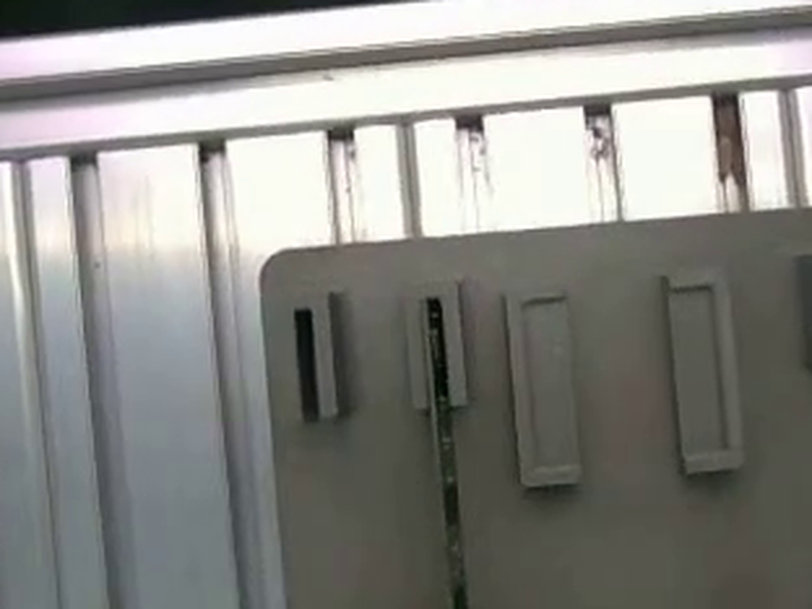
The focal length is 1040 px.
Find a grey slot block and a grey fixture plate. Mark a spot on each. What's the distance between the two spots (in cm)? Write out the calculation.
Grey slot block: at (698, 295), depth: about 30.1 cm
Grey fixture plate: at (670, 477), depth: about 30.8 cm
Difference across the image: about 5.5 cm
Depth difference = 30.8 - 30.1 = 0.7 cm
Straight-line distance = sqrt(difference across the image^2 + depth difference^2) = sqrt(5.5^2 + 0.7^2) = 5.5 cm
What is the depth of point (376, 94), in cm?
31.8
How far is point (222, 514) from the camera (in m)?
0.314
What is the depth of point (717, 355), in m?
0.300
